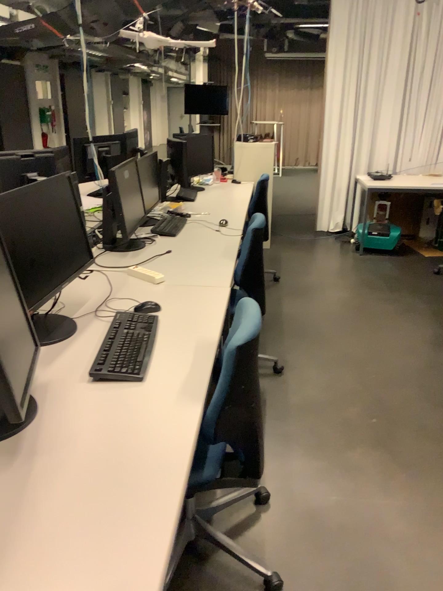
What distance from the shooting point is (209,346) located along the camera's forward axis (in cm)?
166

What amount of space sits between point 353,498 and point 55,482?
1358mm

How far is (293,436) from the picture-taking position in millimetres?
2359

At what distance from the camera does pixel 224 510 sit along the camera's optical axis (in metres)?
1.89

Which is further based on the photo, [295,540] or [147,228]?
[147,228]

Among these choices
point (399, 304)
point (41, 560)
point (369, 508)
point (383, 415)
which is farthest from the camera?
point (399, 304)

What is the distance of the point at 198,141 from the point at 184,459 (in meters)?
3.99

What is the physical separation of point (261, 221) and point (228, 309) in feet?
2.60

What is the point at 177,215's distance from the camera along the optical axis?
3.46m

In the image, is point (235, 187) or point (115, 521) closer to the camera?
point (115, 521)

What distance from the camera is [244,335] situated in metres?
1.47

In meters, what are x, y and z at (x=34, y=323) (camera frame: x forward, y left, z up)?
(1.75, 0.66, -0.12)

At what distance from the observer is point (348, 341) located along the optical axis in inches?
130

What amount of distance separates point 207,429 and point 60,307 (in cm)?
96

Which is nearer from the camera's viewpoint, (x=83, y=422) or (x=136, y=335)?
(x=83, y=422)

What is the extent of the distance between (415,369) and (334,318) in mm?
823

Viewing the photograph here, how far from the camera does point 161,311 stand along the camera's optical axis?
1.93 meters

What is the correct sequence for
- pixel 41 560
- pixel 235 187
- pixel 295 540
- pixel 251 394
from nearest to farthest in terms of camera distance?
pixel 41 560
pixel 251 394
pixel 295 540
pixel 235 187

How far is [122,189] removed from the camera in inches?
100

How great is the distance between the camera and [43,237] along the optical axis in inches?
63.2

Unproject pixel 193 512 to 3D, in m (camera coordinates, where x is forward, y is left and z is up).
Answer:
(1.76, 0.10, -0.81)

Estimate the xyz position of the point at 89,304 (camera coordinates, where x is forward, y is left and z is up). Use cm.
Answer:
(198, 53, -6)

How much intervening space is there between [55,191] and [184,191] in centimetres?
237
